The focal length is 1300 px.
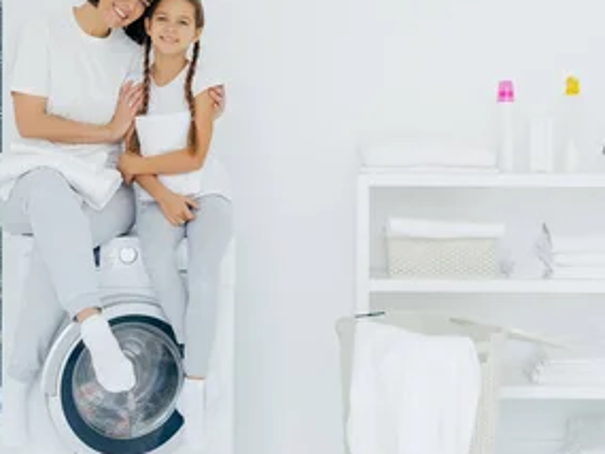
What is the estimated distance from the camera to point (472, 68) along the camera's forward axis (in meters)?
3.47

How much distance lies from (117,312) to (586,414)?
1413 mm

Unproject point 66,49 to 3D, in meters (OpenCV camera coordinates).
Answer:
(-0.53, -0.40, 2.94)

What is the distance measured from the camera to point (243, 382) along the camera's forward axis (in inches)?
138

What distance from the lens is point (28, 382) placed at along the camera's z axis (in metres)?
2.77

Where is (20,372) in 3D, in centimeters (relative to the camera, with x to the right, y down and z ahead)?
(-59, 30, 275)

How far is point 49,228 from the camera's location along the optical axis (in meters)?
2.65

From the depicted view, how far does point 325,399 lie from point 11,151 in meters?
1.17

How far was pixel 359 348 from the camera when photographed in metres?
2.67

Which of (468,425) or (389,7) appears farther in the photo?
(389,7)

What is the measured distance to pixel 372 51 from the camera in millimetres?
3480

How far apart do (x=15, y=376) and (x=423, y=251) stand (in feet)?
3.33

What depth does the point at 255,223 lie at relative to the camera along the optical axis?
3.50 m

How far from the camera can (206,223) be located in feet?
9.16

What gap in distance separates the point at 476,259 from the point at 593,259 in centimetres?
29

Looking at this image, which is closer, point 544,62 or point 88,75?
point 88,75

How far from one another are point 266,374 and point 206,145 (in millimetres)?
852

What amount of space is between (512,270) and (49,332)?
122cm

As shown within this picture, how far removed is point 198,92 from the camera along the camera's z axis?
9.73 feet

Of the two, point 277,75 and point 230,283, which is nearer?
point 230,283

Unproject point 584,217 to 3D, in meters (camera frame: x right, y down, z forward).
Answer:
(0.77, -0.03, 3.49)
